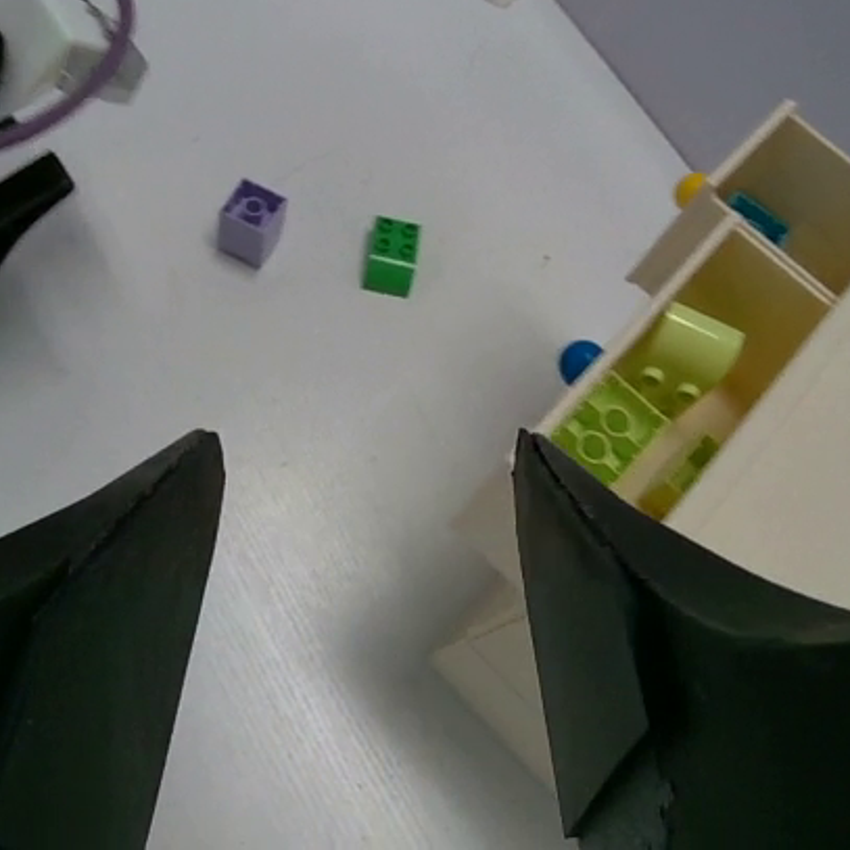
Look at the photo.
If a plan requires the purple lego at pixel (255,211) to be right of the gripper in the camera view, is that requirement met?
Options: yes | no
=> no
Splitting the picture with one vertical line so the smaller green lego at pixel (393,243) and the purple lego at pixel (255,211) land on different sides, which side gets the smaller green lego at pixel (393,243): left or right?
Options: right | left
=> right
